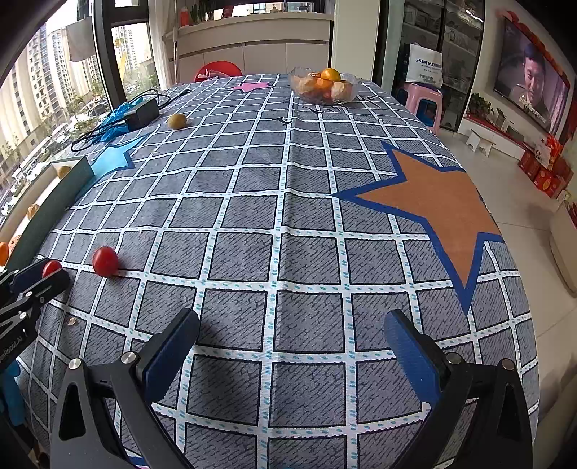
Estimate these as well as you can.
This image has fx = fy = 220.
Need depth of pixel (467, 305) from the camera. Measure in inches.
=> 4.3
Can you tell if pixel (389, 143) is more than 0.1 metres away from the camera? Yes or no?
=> yes
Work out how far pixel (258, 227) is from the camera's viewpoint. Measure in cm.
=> 14.6
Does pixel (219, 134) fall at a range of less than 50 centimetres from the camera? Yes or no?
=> yes
